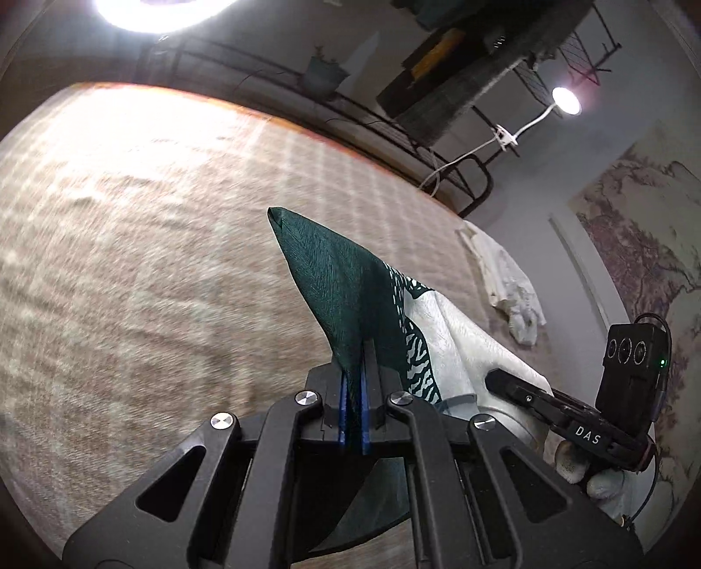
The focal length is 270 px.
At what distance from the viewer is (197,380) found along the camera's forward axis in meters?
0.14

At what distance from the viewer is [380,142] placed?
49.41 inches

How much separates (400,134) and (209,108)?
0.89 metres

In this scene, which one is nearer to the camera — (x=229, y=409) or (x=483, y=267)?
(x=229, y=409)

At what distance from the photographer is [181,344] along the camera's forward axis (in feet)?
0.49

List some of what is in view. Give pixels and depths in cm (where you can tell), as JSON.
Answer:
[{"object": "garment", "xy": [342, 280]}, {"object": "checked bedcover", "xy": [154, 219], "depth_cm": 17.9}]

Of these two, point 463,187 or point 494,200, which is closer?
point 463,187

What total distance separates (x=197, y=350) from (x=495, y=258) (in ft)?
1.69

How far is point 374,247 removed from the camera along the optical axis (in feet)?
1.02

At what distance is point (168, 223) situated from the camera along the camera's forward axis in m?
0.19

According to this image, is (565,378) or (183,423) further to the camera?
(565,378)

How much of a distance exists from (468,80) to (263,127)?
0.61m

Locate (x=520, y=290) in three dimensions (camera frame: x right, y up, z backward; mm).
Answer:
(364, -28, -494)

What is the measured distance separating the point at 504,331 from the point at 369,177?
34.8 centimetres

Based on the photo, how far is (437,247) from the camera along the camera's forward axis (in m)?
0.40

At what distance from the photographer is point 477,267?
46.9cm

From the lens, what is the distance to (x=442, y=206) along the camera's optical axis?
20.97 inches

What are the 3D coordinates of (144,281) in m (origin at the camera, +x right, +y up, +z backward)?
(-0.149, -0.003, -0.154)
